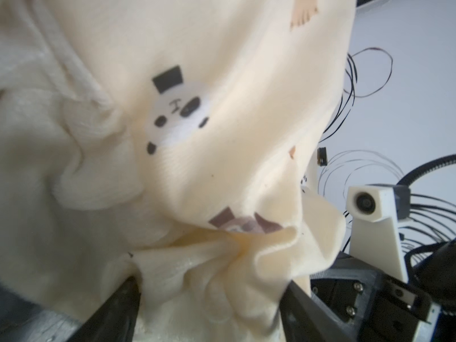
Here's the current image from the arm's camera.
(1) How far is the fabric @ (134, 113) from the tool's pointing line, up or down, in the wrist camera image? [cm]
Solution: up by 7.5 cm
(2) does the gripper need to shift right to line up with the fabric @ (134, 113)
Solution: no
